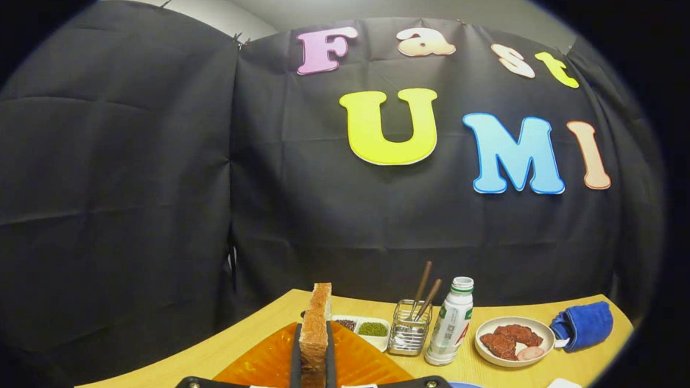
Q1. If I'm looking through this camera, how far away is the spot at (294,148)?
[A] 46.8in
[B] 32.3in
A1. B

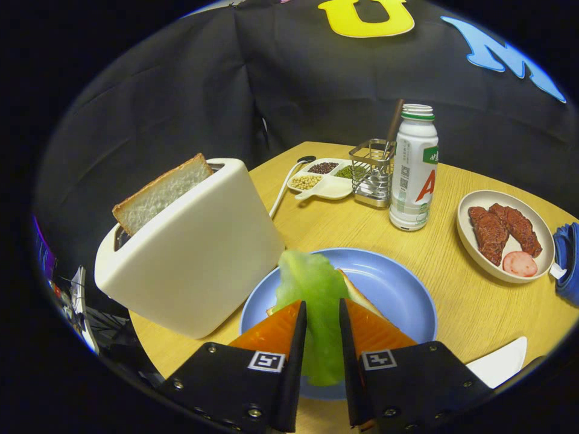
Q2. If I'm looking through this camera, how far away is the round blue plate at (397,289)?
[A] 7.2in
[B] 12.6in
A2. A

